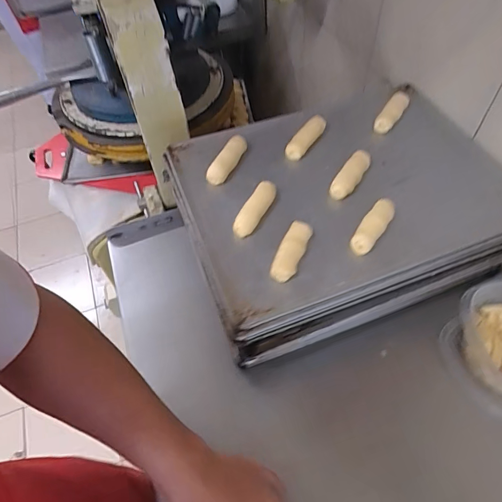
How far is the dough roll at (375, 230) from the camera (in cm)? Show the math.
Endpoints: (391, 200), (353, 252)
Real size ≈ 8.5 cm
Size in pixels = √((391 - 353)² + (252 - 200)²) = 64 px
Focal length ≈ 380 px
Depth = focal length · real size / size in pixels = 380 · 8.5 / 64 = 50.5 cm
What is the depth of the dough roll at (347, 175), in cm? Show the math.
Endpoints: (367, 152), (333, 199)
Real size ≈ 8.5 cm
Size in pixels = √((367 - 333)² + (199 - 152)²) = 58 px
Depth = focal length · real size / size in pixels = 380 · 8.5 / 58 = 55.7 cm
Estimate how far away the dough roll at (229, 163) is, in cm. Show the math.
Endpoints: (244, 138), (209, 183)
Real size ≈ 8.5 cm
Size in pixels = √((244 - 209)² + (183 - 138)²) = 57 px
Depth = focal length · real size / size in pixels = 380 · 8.5 / 57 = 56.7 cm
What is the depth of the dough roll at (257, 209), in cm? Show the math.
Endpoints: (272, 182), (236, 236)
Real size ≈ 8.8 cm
Size in pixels = √((272 - 236)² + (236 - 182)²) = 65 px
Depth = focal length · real size / size in pixels = 380 · 8.8 / 65 = 51.4 cm
